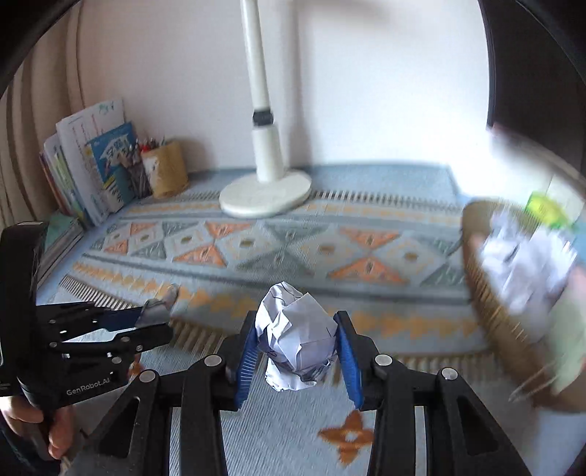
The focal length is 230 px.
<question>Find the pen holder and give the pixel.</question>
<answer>(164,174)</answer>
